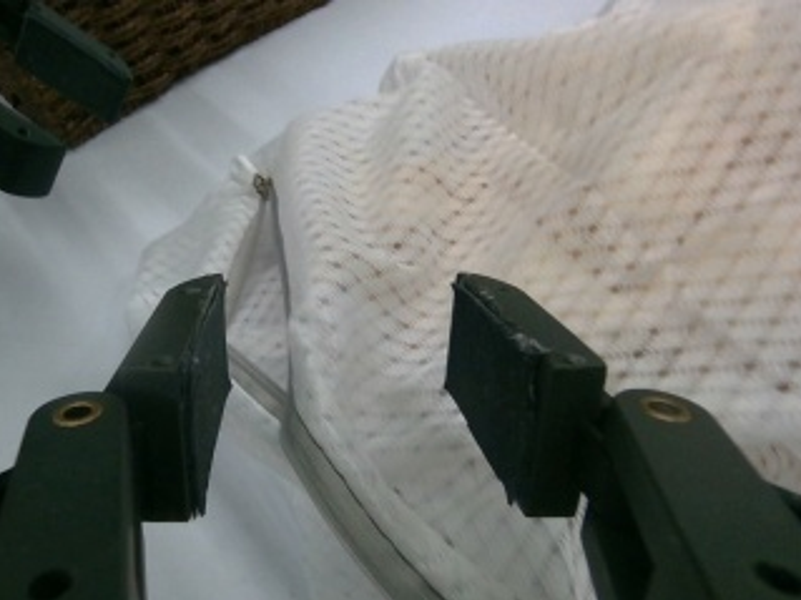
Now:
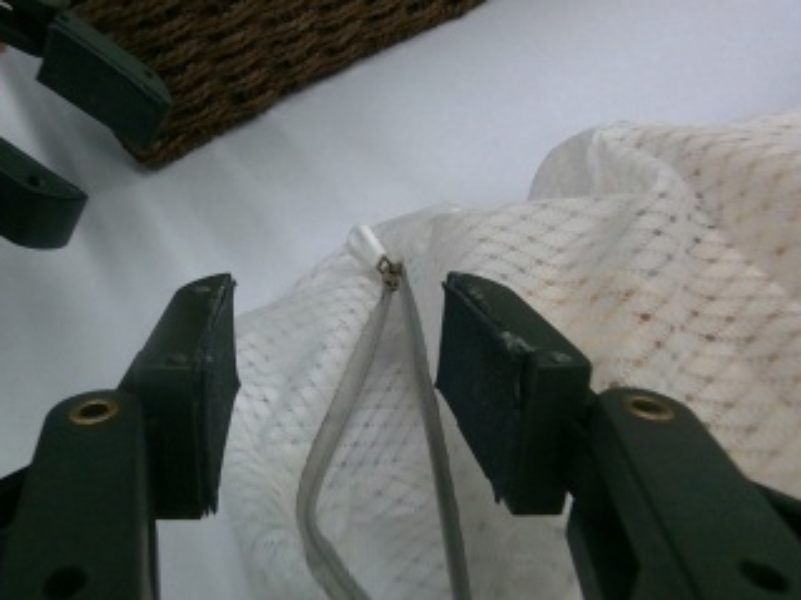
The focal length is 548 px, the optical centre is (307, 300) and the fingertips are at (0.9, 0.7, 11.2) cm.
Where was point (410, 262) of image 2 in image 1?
[275, 173]
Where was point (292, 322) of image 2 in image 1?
[194, 238]
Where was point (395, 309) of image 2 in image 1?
[268, 215]
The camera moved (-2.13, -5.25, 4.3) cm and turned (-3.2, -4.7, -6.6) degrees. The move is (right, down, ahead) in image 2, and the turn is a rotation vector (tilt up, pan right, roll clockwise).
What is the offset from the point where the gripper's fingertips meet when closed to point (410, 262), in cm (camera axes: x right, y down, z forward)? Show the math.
Match in image 1: (275, 173)
Lens distortion: small
With the camera's turn undone = (275, 173) rotated by (3.2, 4.7, 6.6) degrees = (337, 140)
Disparity in y = 140 - 262 = -122 px
Pixels from centre = 140 - 300 = -160 px
Depth = (focal length · move down - pixels from centre · move ahead) / disparity = (548 · (-5.25) - (-160) · 4.3) / (-122) = (-2877 - (-688)) / (-122) = -2189 / (-122) = 17.9 cm
Right of the camera = (x - centre x) · depth / focal length = (410 - 307) · 17.9 / 548 = 3.4 cm
Down from the camera = (y - centre y) · depth / focal length = (262 - 300) · 17.9 / 548 = -1.2 cm
From the fingertips = (right, down, depth) - fingertips = (3.4, -1.2, 17.9) - (0.9, 0.7, 11.2) = (2.5, -1.9, 6.7) cm
Between the fingers? no
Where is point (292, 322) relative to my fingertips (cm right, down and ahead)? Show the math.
Match in image 1: (194, 238)
Lens distortion: small
With the camera's turn undone = (194, 238) rotated by (3.2, 4.7, 6.6) degrees = (249, 198)
Disparity in y = 198 - 322 = -124 px
Pixels from centre = 198 - 300 = -102 px
Depth = (focal length · move down - pixels from centre · move ahead) / disparity = (548 · (-5.25) - (-102) · 4.3) / (-124) = (-2877 - (-438.6)) / (-124) = -2438.4 / (-124) = 19.7 cm
Right of the camera = (x - centre x) · depth / focal length = (292 - 307) · 19.7 / 548 = -0.5 cm
Down from the camera = (y - centre y) · depth / focal length = (322 - 300) · 19.7 / 548 = 0.8 cm
From the fingertips = (right, down, depth) - fingertips = (-0.5, 0.8, 19.7) - (0.9, 0.7, 11.2) = (-1.4, 0.1, 8.5) cm
Between the fingers? no
